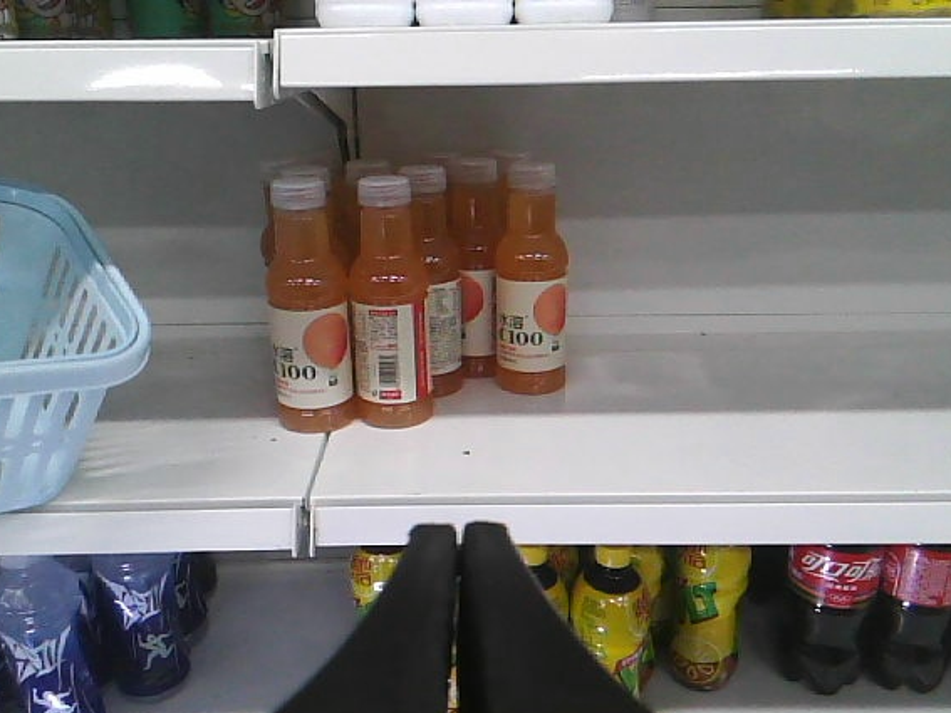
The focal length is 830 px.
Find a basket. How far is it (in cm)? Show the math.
Position in the image: (34, 322)
Edges: (37, 190), (37, 504)
Apparent span = 504 - 190 = 314 px
True span ~ 22.1 cm
Depth = focal length * true span / apparent span = 830 * 22.1 / 314 = 58.4 cm
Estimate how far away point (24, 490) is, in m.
0.56
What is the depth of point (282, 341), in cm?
64.6
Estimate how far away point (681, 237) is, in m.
0.85
